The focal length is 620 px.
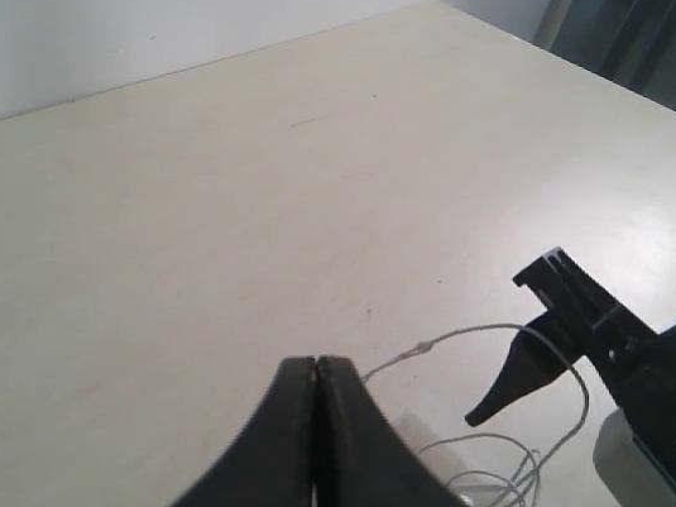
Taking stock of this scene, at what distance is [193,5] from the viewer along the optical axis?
605 millimetres

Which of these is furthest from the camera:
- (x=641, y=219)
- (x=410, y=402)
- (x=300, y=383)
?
(x=641, y=219)

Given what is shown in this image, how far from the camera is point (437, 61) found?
79.7 centimetres

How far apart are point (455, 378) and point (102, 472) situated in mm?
224

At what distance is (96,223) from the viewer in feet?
1.502

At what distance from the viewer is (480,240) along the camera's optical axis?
537mm

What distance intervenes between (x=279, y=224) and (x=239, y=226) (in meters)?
0.033

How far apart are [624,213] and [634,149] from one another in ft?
0.476

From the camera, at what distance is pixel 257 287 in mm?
443

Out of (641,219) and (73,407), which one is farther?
(641,219)

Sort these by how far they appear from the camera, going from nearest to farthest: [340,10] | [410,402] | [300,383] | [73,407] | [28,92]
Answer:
1. [300,383]
2. [73,407]
3. [410,402]
4. [28,92]
5. [340,10]

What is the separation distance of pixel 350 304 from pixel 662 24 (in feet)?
7.222

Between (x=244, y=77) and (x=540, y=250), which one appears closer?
(x=540, y=250)

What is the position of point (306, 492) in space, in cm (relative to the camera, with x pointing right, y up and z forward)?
(-0.4, -2.9, 7.6)

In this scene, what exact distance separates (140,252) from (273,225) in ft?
0.349

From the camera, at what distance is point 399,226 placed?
0.529m

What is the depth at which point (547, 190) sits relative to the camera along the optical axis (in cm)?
61.9

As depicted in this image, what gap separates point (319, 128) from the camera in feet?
2.031

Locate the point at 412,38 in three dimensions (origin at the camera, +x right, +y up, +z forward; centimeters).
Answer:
(10.0, 28.9, 83.5)

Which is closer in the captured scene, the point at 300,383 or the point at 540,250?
the point at 300,383

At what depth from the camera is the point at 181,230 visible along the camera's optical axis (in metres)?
0.470

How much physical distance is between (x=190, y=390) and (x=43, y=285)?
12.6cm

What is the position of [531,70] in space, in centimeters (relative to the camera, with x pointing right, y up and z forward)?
(25.6, 24.4, 83.3)
